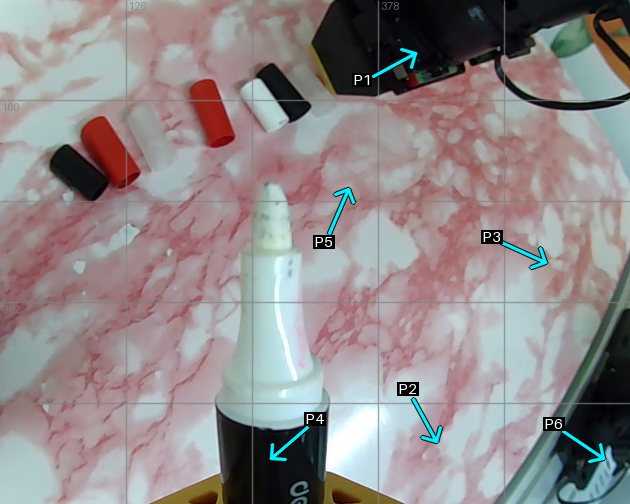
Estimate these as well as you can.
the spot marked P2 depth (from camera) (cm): 26.3
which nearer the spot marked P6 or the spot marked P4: spot marked P4
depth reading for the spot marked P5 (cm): 28.0
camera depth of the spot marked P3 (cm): 35.2
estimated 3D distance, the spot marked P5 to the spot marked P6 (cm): 35.6
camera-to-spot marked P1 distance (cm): 20.3
